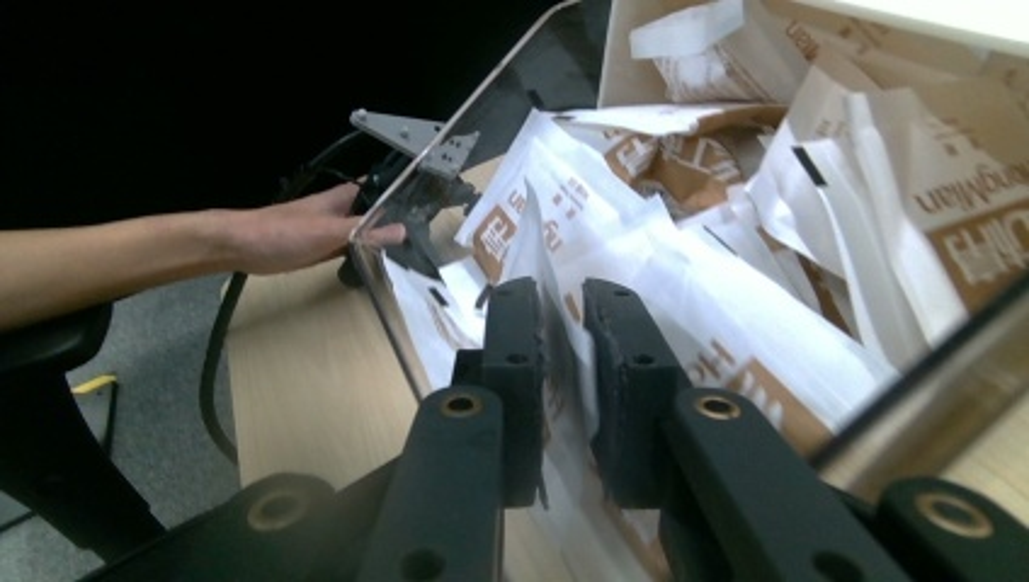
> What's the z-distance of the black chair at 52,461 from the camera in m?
0.411 m
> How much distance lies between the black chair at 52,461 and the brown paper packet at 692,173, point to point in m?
0.518 m
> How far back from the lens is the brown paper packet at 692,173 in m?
0.142 m
